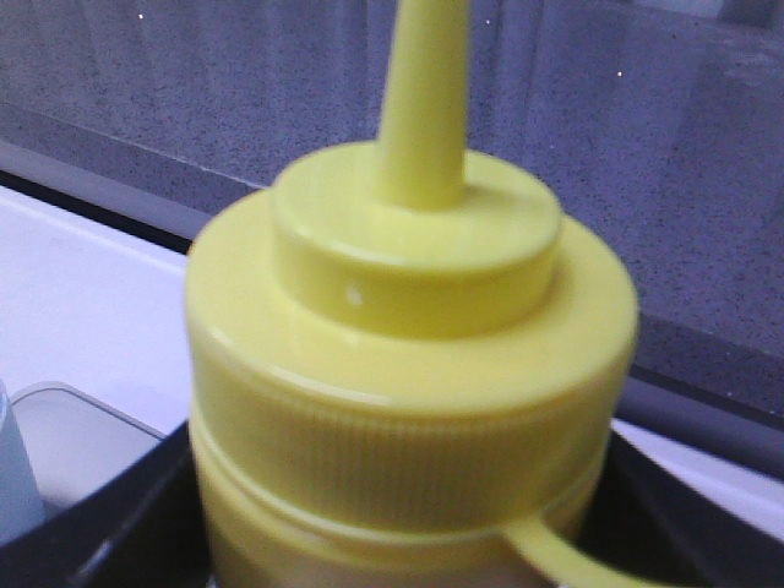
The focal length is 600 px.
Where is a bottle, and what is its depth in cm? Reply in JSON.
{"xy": [412, 333], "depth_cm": 6.9}
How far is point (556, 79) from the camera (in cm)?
58.6
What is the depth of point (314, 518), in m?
0.070
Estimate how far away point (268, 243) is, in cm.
8.2
